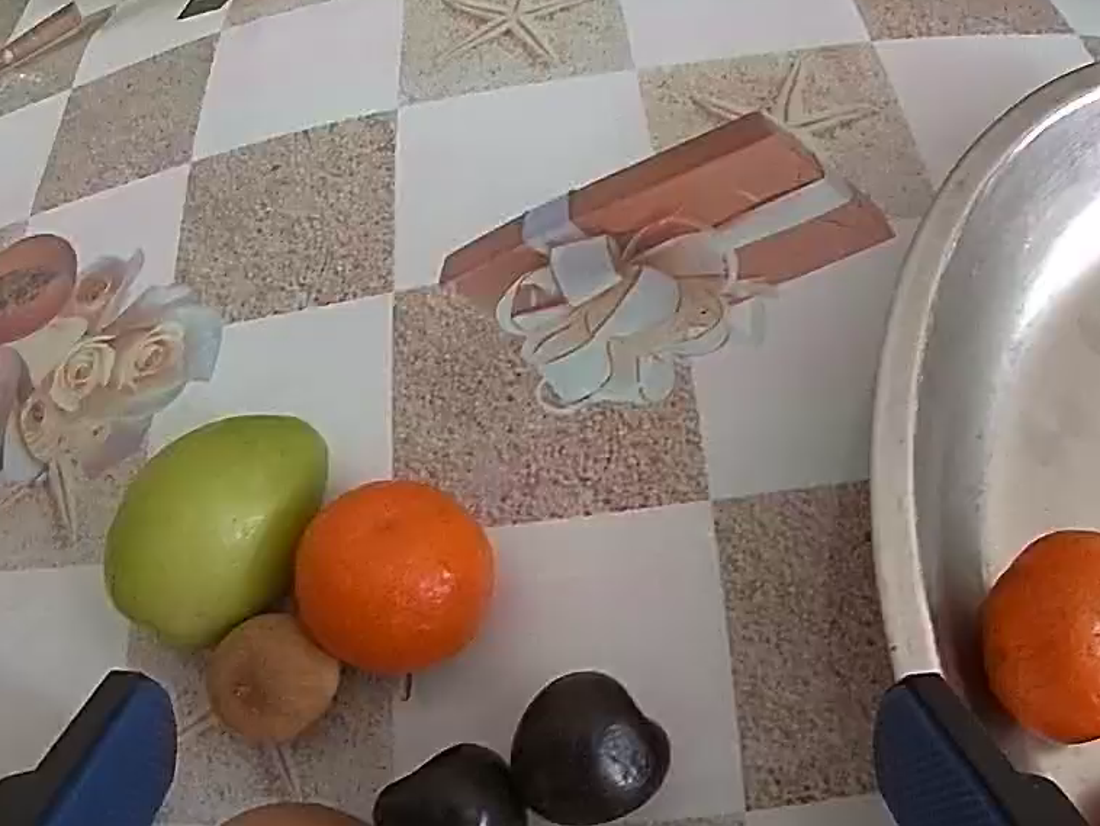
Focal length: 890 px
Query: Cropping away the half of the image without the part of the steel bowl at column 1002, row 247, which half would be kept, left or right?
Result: right
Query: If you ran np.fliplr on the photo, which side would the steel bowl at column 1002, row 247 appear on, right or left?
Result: left
